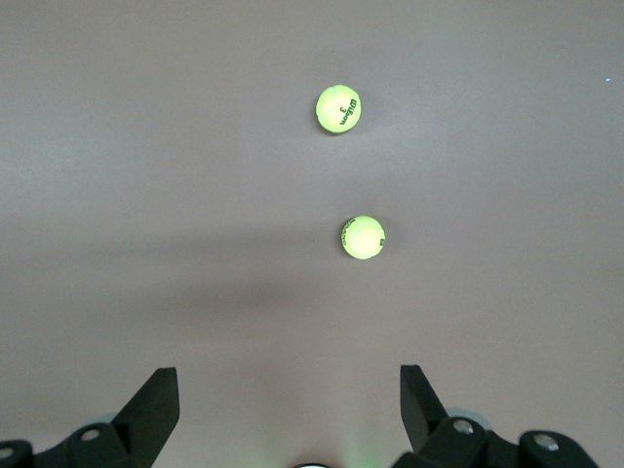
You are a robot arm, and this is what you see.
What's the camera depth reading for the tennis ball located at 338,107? 54.4 centimeters.
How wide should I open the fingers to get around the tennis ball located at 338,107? 6.5 centimeters.
